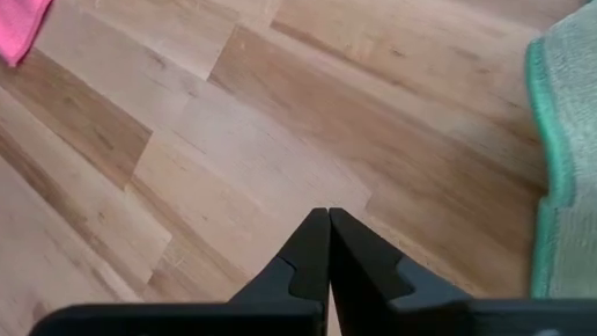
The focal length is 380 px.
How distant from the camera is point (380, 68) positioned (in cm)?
18.5

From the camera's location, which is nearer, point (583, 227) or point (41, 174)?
point (583, 227)

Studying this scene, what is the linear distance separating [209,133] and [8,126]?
0.195 metres

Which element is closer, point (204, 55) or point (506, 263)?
point (506, 263)

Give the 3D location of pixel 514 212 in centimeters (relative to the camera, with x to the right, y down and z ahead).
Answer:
(9.0, 1.9, 15.7)

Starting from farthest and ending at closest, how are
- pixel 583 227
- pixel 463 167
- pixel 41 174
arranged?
pixel 41 174
pixel 463 167
pixel 583 227

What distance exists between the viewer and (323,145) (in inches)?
7.55

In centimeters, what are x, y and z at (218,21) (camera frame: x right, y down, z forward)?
(-4.9, -8.9, 22.6)

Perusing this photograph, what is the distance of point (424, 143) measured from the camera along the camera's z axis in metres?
0.173

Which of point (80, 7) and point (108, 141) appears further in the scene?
point (80, 7)

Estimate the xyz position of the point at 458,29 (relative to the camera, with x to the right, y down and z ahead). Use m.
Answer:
(0.074, -0.064, 0.173)

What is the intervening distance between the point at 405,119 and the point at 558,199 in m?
0.073

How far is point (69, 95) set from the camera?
0.884 ft

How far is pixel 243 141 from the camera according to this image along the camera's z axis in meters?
0.210

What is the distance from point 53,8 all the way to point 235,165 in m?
0.215

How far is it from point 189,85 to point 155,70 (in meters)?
0.031

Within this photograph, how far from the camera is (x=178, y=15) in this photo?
0.238m

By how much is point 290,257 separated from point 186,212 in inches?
6.27

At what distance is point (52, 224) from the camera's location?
10.30 inches

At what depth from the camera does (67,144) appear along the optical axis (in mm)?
265

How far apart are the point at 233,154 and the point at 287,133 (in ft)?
0.114

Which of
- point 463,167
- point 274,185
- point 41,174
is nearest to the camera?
point 463,167

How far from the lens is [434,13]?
17.8cm
